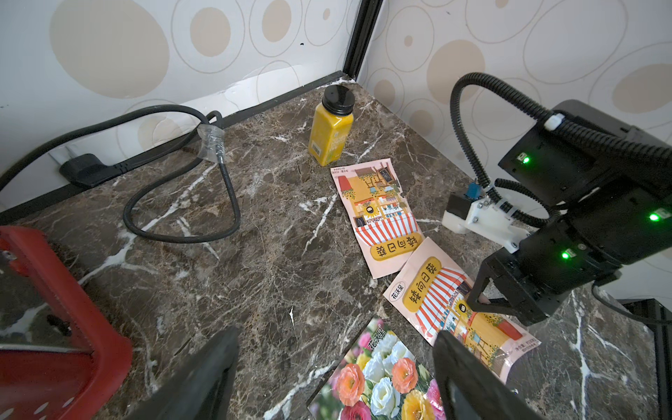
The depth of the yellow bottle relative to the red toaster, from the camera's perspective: farther.
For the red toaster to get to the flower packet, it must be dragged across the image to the right.
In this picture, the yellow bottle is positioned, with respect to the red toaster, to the right.
